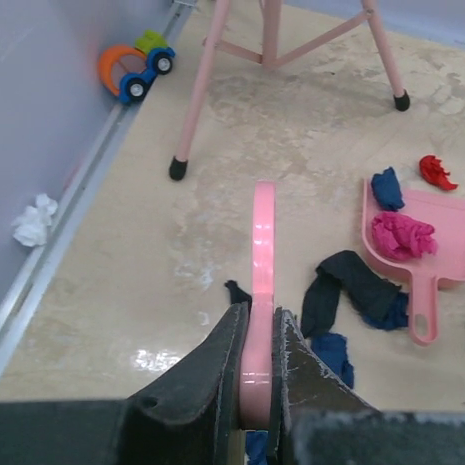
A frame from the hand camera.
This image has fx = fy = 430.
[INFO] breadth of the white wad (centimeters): 3.4
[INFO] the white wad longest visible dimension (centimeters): 5.9
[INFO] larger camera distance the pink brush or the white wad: white wad
